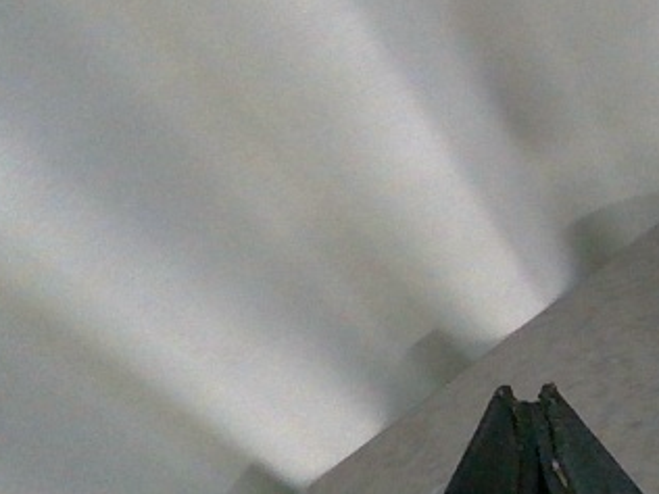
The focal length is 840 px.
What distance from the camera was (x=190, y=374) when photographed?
42.3 cm

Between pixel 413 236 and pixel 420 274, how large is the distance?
0.030 meters

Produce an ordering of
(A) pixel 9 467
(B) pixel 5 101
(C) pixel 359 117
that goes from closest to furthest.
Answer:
1. (B) pixel 5 101
2. (C) pixel 359 117
3. (A) pixel 9 467

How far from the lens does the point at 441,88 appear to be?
0.382 metres

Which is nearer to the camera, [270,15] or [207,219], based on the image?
[270,15]

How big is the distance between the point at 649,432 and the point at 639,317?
2.96 inches

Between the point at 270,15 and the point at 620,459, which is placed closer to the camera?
the point at 270,15

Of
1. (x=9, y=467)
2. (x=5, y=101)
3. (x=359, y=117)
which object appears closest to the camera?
(x=5, y=101)

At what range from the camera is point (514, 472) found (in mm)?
80

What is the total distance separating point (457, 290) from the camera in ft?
1.518

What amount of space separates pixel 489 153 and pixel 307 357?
14.9 cm

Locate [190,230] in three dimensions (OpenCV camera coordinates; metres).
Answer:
(-0.063, -0.008, 0.398)

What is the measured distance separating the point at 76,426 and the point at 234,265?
12.3cm

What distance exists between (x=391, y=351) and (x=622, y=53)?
0.214 meters

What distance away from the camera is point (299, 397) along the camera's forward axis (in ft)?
1.523

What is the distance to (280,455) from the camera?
18.90 inches

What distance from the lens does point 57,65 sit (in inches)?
13.39

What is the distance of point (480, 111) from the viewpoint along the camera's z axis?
0.407 meters

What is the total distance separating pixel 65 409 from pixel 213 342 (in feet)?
0.284

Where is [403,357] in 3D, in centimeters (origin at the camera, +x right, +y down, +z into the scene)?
(4.5, 6.6, 49.7)

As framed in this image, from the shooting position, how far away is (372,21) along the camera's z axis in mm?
345

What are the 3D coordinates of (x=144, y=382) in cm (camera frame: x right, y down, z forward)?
(-9.1, 6.8, 43.3)

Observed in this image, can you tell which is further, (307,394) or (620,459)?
(307,394)
